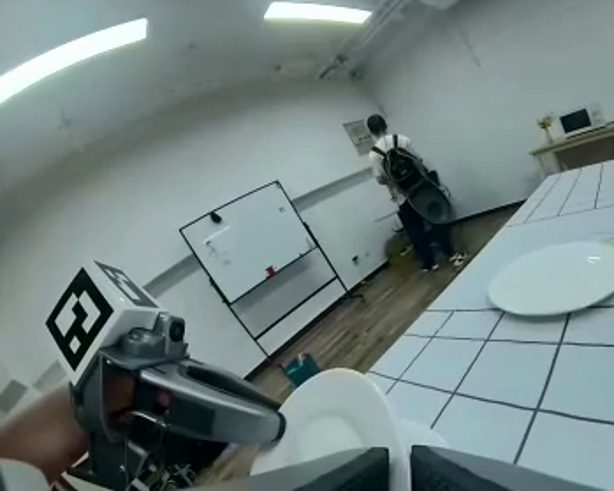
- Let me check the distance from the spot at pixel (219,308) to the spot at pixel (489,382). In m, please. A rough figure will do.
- 2.88 m.
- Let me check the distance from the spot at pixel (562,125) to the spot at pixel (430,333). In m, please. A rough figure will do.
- 2.91 m.
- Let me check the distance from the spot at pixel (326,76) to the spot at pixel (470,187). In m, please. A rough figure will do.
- 2.77 m.
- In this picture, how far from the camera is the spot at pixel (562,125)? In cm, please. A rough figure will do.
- 174 cm.
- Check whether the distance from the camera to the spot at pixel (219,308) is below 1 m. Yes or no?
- No.
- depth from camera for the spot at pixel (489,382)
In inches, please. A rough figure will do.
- 6 in.
